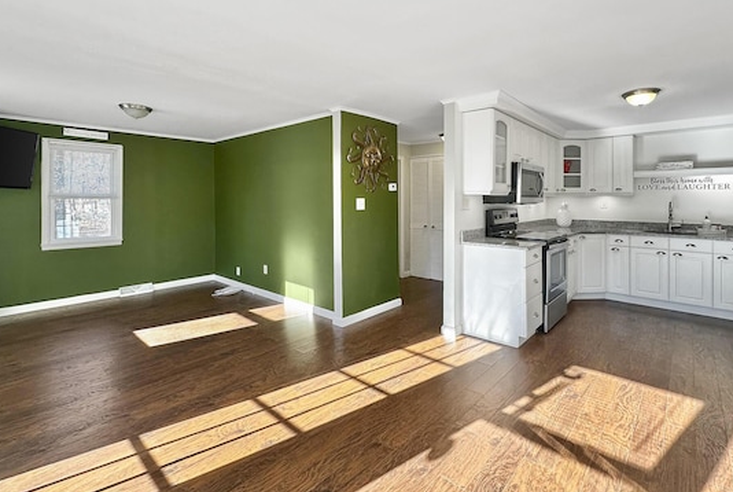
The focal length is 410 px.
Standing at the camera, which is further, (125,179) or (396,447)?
(125,179)

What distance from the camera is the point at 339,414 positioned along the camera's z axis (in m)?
2.63

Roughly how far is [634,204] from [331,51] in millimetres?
4843

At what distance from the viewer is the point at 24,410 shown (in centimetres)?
279

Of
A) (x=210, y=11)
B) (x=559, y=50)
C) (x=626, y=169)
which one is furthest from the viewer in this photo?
(x=626, y=169)

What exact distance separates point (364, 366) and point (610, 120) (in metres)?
4.14

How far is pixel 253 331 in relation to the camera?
4347 mm

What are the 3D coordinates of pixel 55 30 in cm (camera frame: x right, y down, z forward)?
(-184, -127, 248)

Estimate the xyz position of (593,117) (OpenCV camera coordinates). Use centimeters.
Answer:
(268, -151, 463)

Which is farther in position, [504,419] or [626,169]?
[626,169]

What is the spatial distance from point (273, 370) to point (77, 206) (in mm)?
4065

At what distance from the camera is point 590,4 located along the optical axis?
2.03 m

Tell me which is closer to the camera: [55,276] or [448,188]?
[448,188]

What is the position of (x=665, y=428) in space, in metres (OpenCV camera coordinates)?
(1.77, 1.08, 2.34)

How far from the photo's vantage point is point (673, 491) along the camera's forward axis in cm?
185

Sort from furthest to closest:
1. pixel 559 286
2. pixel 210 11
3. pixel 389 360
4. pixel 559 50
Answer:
pixel 559 286
pixel 389 360
pixel 559 50
pixel 210 11

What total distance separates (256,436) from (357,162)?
2992 millimetres

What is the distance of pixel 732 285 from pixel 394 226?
3781 millimetres

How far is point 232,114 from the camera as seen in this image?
15.7 feet

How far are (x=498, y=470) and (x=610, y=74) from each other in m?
3.00

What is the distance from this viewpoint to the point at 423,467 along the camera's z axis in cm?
208

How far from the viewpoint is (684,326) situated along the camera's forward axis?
163 inches

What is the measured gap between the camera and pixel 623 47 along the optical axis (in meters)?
2.58
